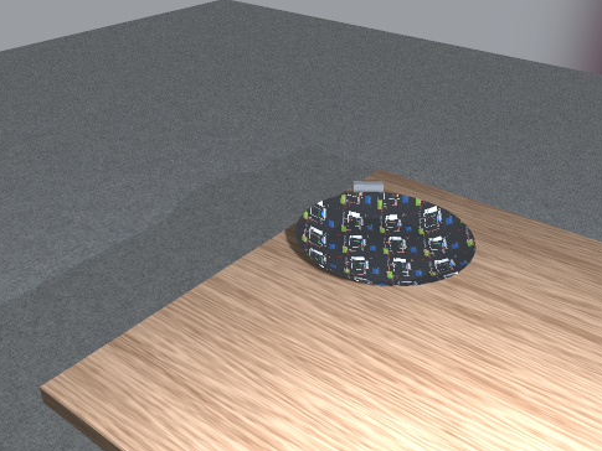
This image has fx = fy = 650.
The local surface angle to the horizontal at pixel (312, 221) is 30 degrees.
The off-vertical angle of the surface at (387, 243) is 90 degrees.
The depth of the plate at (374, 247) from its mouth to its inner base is 2.6 centimeters.
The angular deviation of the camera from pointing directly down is 59 degrees.
